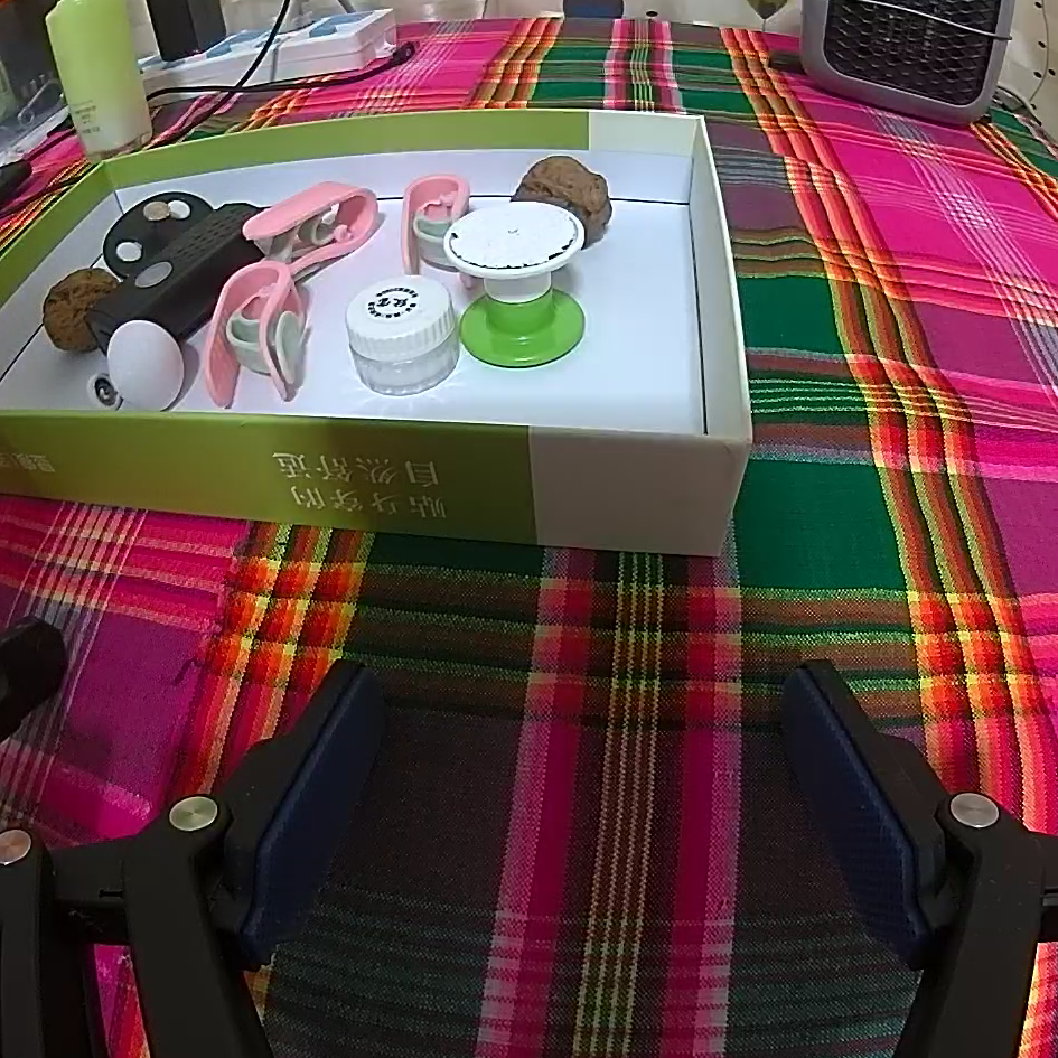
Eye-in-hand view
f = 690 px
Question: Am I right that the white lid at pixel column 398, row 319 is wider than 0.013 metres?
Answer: yes

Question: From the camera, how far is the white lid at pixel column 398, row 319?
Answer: around 0.157 metres

